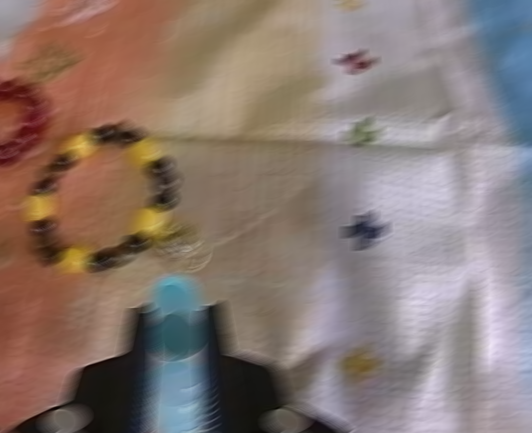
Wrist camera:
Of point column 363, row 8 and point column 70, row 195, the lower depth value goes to point column 70, row 195.
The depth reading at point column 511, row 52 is 29 centimetres.
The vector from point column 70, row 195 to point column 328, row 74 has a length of 15 centimetres.
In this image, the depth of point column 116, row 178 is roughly 25 centimetres.
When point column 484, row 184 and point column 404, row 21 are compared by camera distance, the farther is point column 404, row 21.
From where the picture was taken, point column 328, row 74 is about 28 centimetres away.
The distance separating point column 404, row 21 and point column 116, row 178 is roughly 21 centimetres.
